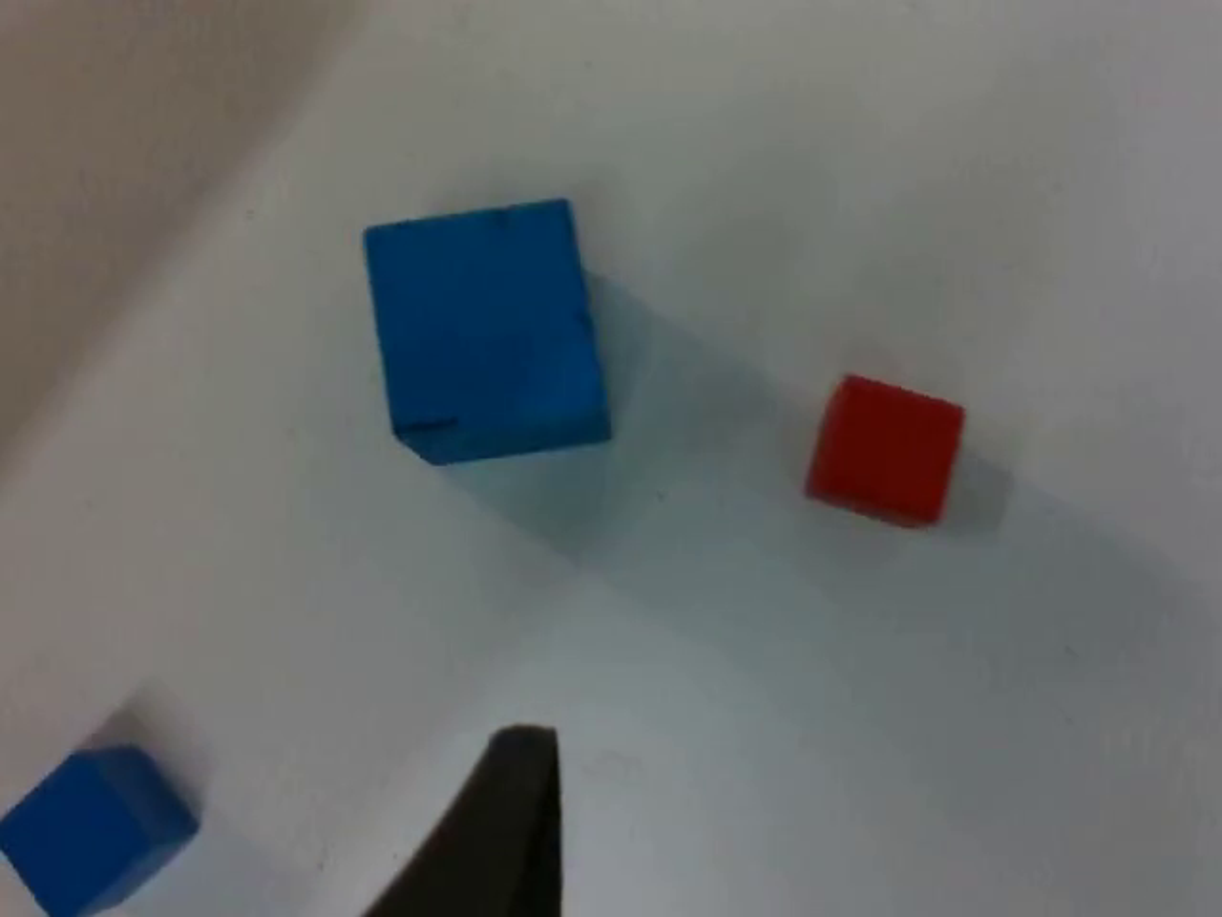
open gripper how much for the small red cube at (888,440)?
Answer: 3.2cm
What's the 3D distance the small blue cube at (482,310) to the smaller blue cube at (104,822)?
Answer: 14.3cm
